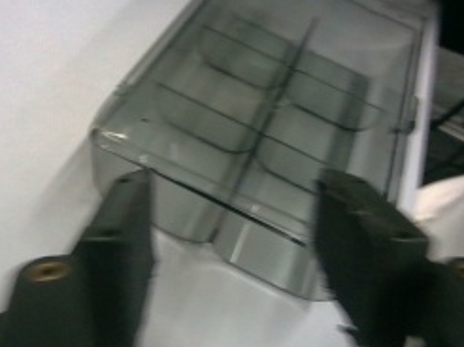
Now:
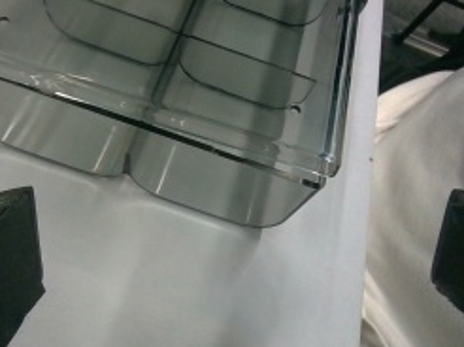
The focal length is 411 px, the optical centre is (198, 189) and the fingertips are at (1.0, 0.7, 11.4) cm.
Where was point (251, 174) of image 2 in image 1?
[306, 255]
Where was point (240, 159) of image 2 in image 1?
[297, 241]
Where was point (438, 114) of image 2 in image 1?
out of view
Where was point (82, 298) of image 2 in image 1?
[162, 339]
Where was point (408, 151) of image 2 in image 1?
[439, 248]
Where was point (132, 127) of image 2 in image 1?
[215, 205]
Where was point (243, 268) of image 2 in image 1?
[294, 333]
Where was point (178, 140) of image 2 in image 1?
[249, 220]
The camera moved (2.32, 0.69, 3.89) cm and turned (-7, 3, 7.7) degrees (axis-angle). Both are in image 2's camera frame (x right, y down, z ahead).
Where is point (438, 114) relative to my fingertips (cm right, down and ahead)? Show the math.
Match in image 1: out of view, so can't triangulate
Depth by eye ≈ 25.3 cm
Right of the camera ≈ 14.9 cm
Down from the camera ≈ -4.7 cm
From the fingertips = (right, down, depth) - fingertips = (14.9, -4.7, 25.3) - (1.0, 0.7, 11.4) = (13.9, -5.4, 13.9) cm
Between the fingers? no
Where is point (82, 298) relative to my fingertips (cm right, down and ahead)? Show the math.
Match in image 1: (162, 339)
Lens distortion: small
With the camera's turn undone = (162, 339) rotated by (7, -3, -7.7) degrees = (158, 290)
Shift in x = 158 - 82 = 76 px
Pixels from centre = 158 - 198 = -40 px
Depth = (focal length · move right - pixels from centre · move ahead) / shift = (411 · 2.32 - (-40) · 3.89) / 76 = (953.52 - (-155.6)) / 76 = 1109.12 / 76 = 14.6 cm
Right of the camera = (x - centre x) · depth / focal length = (82 - 198) · 14.6 / 411 = -4.1 cm
Down from the camera = (y - centre y) · depth / focal length = (298 - 189) · 14.6 / 411 = 3.9 cm
From the fingertips = (right, down, depth) - fingertips = (-4.1, 3.9, 14.6) - (1.0, 0.7, 11.4) = (-5.1, 3.2, 3.2) cm
Between the fingers? no
